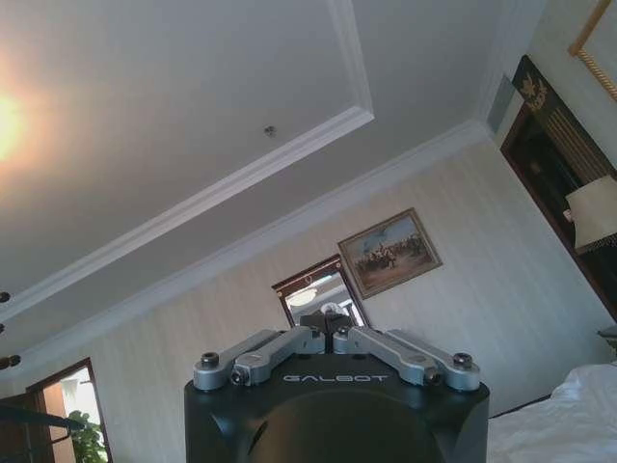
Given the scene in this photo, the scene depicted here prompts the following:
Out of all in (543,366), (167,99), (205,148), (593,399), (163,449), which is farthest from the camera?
(163,449)

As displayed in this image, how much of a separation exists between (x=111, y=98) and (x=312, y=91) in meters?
1.230

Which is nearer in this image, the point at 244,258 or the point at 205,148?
the point at 205,148

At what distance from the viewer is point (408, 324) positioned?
3.427 m

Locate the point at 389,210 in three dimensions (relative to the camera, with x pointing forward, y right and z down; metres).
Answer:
(3.708, 0.845, -0.234)

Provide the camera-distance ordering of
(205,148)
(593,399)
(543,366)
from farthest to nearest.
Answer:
(543,366) > (205,148) > (593,399)

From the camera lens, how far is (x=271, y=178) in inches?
121.95

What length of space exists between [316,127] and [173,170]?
111.7 centimetres

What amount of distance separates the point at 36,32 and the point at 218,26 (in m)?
0.748

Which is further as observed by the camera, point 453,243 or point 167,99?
point 453,243

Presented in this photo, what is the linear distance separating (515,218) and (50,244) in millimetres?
3891

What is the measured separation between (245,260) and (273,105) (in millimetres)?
1957

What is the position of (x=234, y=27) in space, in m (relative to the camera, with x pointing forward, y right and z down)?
(1.836, -0.337, -1.014)

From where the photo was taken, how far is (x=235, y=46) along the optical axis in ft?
6.358

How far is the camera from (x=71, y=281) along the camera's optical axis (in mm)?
3312

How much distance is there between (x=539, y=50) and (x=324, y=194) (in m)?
2.092

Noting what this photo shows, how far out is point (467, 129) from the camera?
3640 mm

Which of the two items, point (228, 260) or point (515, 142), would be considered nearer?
point (515, 142)

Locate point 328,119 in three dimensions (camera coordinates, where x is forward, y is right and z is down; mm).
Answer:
(2879, 187, -881)

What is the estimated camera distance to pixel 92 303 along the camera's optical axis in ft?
12.890

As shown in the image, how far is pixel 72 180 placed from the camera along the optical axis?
235.0cm

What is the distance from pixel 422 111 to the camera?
3.111 m

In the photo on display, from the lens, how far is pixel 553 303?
3155mm
